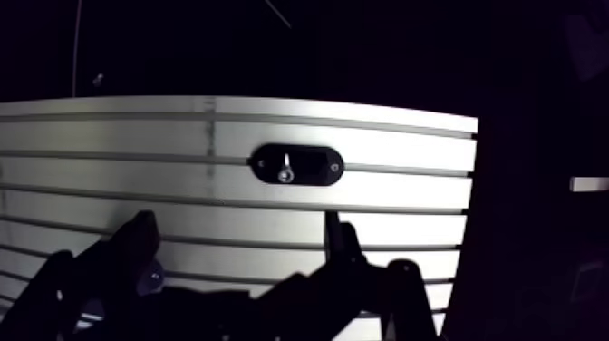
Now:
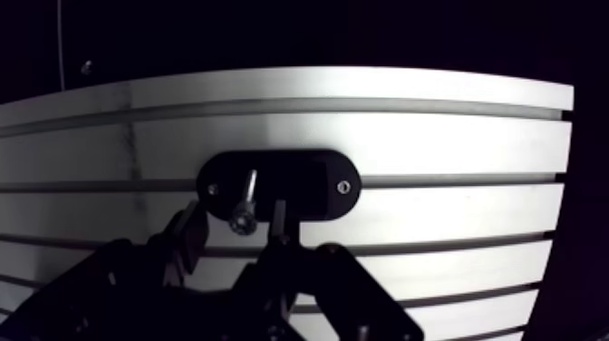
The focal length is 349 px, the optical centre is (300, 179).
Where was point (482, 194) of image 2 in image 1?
[416, 180]
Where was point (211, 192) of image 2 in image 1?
[260, 165]
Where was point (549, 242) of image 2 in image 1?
[464, 217]
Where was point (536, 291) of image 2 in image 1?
[458, 251]
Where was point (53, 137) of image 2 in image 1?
[153, 124]
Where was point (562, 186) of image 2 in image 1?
[471, 180]
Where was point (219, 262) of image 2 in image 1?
[257, 211]
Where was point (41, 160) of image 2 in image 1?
[138, 138]
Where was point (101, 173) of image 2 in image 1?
[186, 150]
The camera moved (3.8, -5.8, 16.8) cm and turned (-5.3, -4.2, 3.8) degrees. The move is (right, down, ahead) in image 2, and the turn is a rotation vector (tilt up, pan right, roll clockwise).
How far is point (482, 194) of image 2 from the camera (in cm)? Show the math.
In image 1: (416, 180)
Lens distortion: too large to triangulate
Depth ≈ 22.5 cm
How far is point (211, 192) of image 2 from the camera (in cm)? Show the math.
In image 1: (260, 165)
Lens distortion: small
Without the rotation = (260, 165) rotated by (5.3, 4.2, -3.8) degrees = (284, 134)
Parallax in x = 284 - 211 = 73 px
Pixels from centre = 284 - 300 = -16 px
Depth = (focal length × move right - pixels from centre × move ahead) / parallax = (349 × 3.8 - (-16) × 16.8) / 73 = (1326.2 - (-268.8)) / 73 = 1595 / 73 = 21.8 cm
